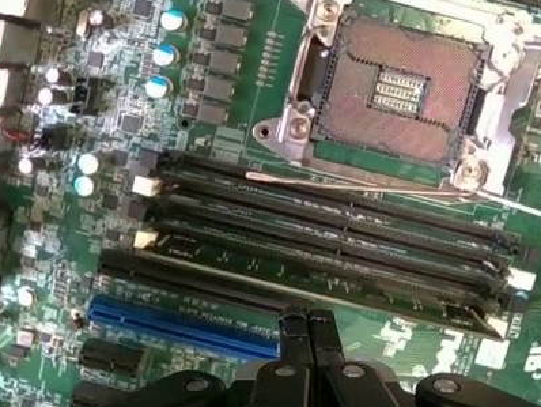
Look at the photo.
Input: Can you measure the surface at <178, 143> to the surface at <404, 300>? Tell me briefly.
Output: ~10.7 cm
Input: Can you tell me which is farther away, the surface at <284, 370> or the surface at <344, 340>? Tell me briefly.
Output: Probably the surface at <344, 340>.
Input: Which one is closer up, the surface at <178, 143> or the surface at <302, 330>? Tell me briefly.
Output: The surface at <302, 330>, it seems.
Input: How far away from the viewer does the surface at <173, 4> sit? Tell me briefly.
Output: Maybe 20.5 cm.
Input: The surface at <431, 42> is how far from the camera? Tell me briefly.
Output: It's roughly 20.2 cm from the lens.
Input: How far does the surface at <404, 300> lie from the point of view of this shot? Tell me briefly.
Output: Estimated at 20.7 cm.
